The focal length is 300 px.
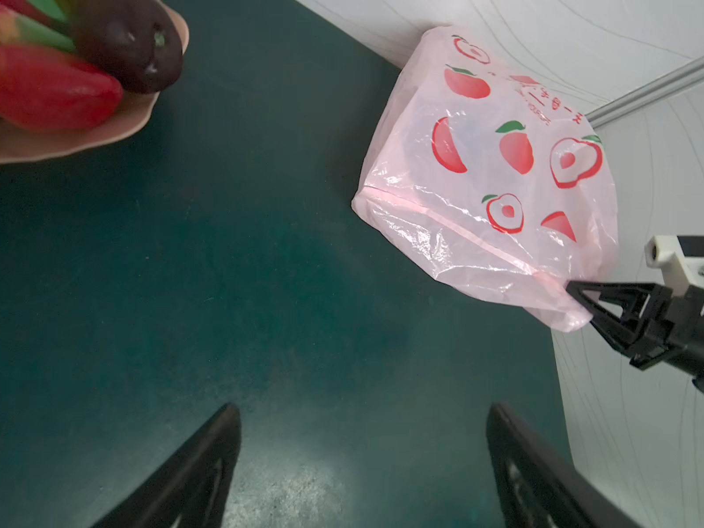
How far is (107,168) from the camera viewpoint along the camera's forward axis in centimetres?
25.7

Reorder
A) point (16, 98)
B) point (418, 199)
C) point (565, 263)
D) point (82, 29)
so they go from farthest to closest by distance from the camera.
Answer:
point (565, 263), point (418, 199), point (82, 29), point (16, 98)

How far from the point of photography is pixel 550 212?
0.348 metres

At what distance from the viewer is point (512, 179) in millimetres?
341

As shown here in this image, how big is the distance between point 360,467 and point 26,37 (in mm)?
432

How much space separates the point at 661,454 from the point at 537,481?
74.0 centimetres

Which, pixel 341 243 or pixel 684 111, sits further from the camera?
pixel 684 111

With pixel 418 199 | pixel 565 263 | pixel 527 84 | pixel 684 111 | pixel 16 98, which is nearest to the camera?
pixel 16 98

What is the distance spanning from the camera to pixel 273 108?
1.162ft

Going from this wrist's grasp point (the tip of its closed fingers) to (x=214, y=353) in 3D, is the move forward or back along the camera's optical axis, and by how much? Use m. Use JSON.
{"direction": "forward", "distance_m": 0.181}

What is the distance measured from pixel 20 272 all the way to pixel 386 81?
1.574ft

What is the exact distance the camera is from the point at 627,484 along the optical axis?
0.556 metres

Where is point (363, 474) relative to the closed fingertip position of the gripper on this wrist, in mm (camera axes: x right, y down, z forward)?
(10, 171, 240)

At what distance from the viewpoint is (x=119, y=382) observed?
0.782 ft

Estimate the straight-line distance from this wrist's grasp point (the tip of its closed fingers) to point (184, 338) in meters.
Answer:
0.227

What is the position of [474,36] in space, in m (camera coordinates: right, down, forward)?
(0.193, -0.335, 0.450)

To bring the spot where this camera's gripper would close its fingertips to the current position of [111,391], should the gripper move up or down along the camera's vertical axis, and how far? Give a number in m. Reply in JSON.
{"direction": "down", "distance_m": 0.042}

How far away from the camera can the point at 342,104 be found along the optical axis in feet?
1.363

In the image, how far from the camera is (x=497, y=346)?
0.514m

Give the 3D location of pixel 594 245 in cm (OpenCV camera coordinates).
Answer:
(29.3, -2.1, 34.4)

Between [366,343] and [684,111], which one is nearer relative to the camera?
[366,343]

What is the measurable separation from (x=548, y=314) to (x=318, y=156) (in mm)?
342

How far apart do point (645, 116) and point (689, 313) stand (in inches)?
19.87

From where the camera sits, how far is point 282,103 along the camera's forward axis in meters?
0.362

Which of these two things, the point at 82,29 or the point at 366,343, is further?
the point at 366,343

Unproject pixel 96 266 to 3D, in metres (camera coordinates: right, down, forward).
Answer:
(-0.201, 0.002, 0.242)

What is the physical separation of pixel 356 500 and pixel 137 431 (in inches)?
8.86
